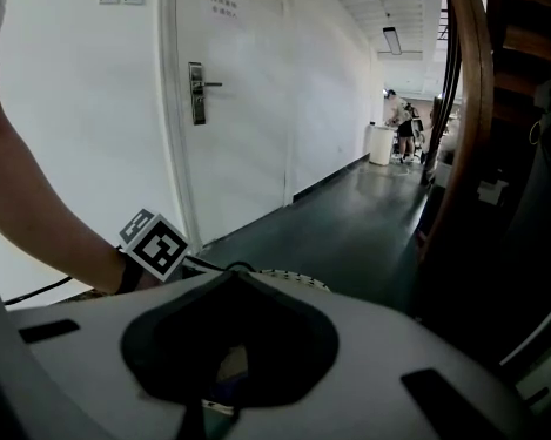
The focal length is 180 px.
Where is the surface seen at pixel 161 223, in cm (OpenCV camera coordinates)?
(-13.8, 0.9, 18.9)

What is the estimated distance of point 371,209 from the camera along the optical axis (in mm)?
1710

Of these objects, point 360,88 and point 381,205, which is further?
point 360,88

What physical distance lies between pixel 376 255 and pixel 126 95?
5.513ft

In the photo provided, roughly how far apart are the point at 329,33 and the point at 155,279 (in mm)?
2507

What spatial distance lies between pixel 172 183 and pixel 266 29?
1224 millimetres

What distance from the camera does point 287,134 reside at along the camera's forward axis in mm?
1340

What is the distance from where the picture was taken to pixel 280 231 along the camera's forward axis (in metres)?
1.369

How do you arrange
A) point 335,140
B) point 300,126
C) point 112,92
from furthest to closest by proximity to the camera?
point 335,140 → point 300,126 → point 112,92

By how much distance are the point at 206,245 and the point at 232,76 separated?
1.101 meters

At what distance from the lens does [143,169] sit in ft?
2.138

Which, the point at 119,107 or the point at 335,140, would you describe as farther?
the point at 335,140

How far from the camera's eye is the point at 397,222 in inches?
59.74

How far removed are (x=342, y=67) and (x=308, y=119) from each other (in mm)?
1130

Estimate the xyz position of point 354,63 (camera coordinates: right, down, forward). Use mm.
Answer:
(1297, -2198, 1949)

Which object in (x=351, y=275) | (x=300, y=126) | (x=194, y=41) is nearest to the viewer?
(x=194, y=41)

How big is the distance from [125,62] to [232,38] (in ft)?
2.085

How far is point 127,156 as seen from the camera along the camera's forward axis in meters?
0.569

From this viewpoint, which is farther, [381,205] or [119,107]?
[381,205]

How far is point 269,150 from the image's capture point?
49.54 inches

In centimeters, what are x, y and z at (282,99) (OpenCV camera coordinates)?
(8.7, -90.6, 115.2)

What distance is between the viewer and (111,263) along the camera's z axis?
0.153 meters

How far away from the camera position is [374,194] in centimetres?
201.4
